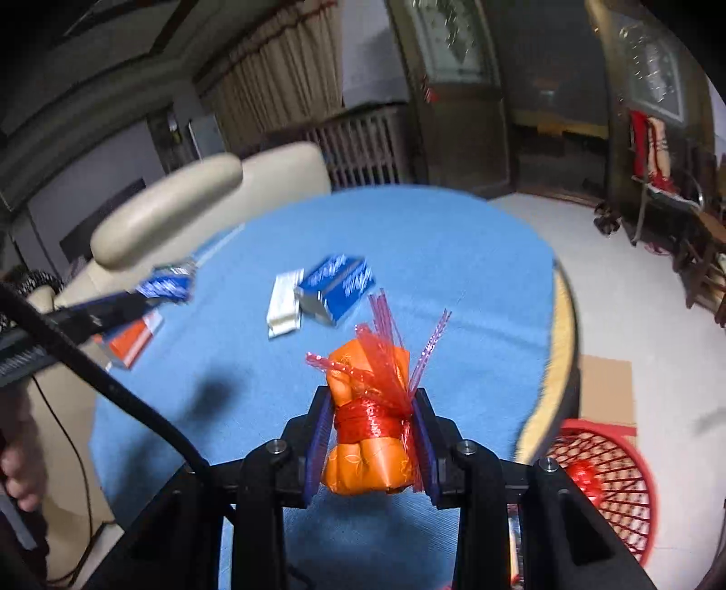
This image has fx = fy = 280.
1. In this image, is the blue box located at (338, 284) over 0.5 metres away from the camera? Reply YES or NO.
NO
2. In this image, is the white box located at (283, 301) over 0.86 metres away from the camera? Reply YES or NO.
NO
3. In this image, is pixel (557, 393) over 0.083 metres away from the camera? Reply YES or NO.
YES
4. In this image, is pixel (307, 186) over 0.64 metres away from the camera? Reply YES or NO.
YES
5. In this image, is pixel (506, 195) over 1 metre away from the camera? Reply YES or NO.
YES
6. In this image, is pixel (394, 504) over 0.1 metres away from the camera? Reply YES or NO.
YES
